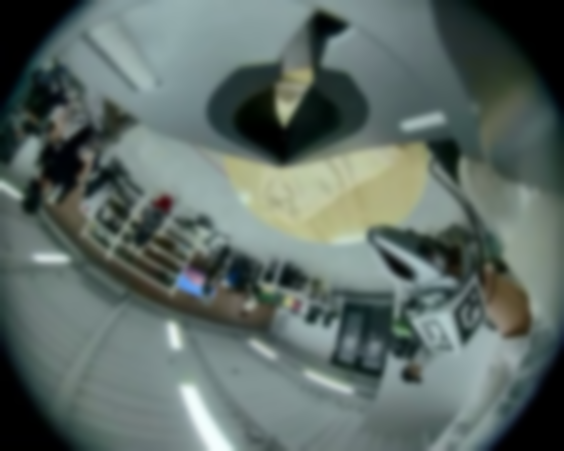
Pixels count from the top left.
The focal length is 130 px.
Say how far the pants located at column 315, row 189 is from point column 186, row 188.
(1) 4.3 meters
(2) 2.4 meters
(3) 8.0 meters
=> (2) 2.4 meters
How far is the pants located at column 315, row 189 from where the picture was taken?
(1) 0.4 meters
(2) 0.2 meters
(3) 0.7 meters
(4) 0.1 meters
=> (1) 0.4 meters
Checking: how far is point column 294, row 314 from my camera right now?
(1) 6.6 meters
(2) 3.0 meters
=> (2) 3.0 meters
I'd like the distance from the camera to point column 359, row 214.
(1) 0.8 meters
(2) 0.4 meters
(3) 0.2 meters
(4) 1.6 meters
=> (2) 0.4 meters
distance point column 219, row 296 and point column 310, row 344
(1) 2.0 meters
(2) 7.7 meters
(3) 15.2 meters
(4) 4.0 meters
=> (4) 4.0 meters
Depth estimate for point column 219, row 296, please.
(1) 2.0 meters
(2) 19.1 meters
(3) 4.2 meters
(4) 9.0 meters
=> (3) 4.2 meters
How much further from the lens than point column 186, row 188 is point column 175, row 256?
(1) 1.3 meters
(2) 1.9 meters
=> (1) 1.3 meters
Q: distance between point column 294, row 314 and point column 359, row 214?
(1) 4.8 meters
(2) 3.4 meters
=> (2) 3.4 meters
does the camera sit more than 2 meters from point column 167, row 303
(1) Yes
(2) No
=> (1) Yes
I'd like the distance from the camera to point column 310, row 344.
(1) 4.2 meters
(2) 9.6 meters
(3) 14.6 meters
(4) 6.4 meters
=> (1) 4.2 meters
